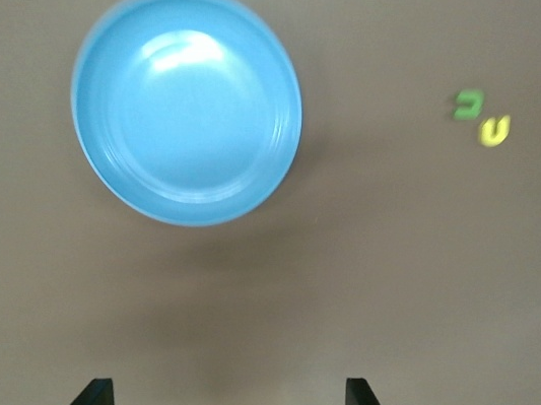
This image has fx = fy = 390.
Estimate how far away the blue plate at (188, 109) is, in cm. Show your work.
Actual size ≈ 19.6 cm
Edges: (72, 108), (300, 108)
Apparent size = 300 − 72 = 228 px
Distance = focal length × actual size / apparent size = 390 × 19.6 / 228 = 33.5 cm
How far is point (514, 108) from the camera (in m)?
0.377
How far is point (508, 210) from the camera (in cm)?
41.8
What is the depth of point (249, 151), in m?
0.373
